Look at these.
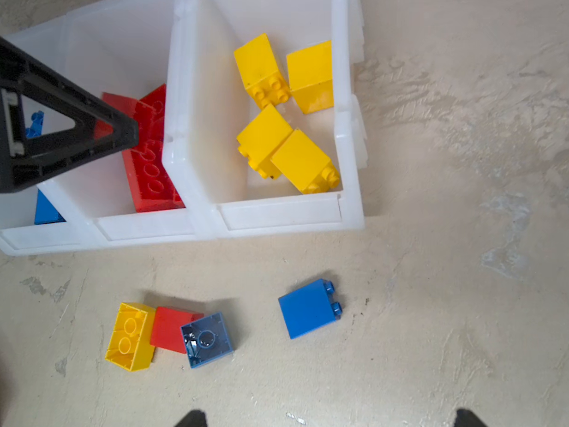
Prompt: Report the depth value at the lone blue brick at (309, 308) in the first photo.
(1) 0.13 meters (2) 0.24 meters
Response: 2

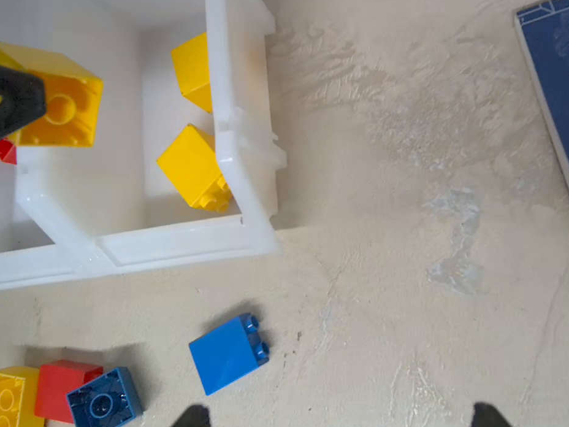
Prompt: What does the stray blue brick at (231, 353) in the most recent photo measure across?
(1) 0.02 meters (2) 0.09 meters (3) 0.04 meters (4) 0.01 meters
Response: 3

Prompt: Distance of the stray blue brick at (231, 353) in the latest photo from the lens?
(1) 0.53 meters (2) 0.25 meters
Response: 2

